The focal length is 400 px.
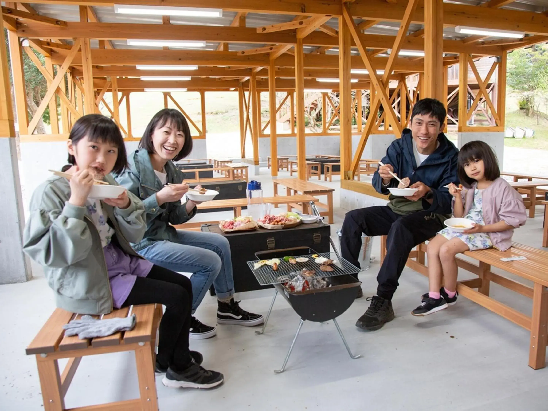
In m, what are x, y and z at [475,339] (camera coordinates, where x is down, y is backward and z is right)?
(0.80, -2.40, 1.20)

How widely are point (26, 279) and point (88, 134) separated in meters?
2.67

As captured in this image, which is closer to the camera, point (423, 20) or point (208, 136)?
point (423, 20)

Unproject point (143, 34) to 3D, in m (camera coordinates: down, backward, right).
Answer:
(-2.89, -6.79, -2.21)

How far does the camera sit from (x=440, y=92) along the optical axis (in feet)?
13.7

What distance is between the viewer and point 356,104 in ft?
54.0

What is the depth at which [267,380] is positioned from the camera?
2.04 metres

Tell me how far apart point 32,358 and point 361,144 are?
4536 millimetres

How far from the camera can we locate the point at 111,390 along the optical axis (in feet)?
6.55

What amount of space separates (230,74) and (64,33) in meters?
5.59

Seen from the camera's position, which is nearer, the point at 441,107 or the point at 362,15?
the point at 441,107

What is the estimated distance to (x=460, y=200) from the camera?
2.78 meters

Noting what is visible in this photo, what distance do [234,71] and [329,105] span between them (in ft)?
37.8

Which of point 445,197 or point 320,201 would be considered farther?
point 320,201

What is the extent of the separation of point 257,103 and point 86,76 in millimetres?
7966

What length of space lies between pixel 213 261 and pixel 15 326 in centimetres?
152

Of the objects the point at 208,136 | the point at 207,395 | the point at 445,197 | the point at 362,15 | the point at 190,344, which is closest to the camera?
the point at 207,395

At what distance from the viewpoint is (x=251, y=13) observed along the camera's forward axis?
7285 millimetres

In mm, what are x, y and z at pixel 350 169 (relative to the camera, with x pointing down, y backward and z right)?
(-535, -5965, 1143)

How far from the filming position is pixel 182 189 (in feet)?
7.34

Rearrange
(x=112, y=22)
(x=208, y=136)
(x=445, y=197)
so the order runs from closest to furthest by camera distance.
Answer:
1. (x=445, y=197)
2. (x=112, y=22)
3. (x=208, y=136)

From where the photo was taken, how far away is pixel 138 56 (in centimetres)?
848

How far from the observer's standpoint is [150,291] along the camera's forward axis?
181 cm
